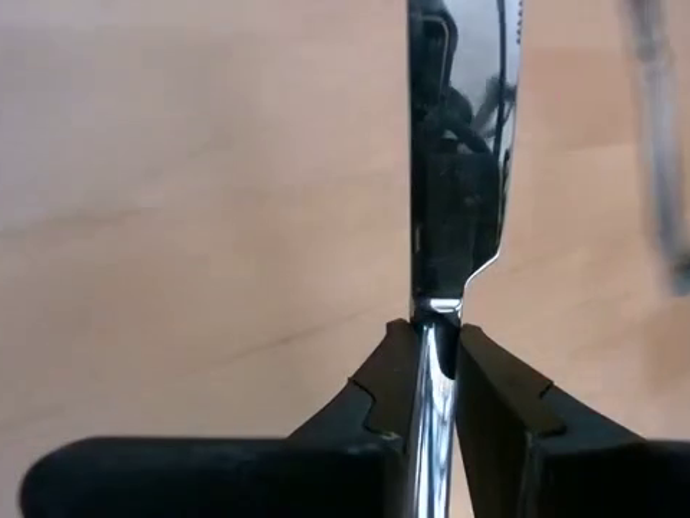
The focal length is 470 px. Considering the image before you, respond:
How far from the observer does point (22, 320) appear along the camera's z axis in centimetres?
11.6

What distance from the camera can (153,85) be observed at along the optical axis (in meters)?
0.129

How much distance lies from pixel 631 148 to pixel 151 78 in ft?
0.738

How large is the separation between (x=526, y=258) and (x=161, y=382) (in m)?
0.148

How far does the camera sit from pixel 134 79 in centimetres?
12.7

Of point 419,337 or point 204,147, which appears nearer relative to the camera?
point 419,337

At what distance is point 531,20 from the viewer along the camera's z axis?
19.6cm

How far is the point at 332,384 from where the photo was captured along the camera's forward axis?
0.503 feet

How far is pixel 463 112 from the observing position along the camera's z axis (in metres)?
0.084

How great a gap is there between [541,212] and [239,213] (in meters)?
0.132

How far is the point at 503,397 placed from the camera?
0.066m

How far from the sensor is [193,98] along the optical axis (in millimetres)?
134

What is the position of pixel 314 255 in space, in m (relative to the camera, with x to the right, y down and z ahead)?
(-0.010, -0.001, 0.150)

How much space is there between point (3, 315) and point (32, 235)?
0.020 meters

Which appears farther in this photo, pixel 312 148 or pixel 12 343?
pixel 312 148

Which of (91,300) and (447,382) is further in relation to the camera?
(91,300)

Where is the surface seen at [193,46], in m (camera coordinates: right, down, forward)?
(-0.042, -0.060, 0.134)

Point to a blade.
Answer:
(436, 308)
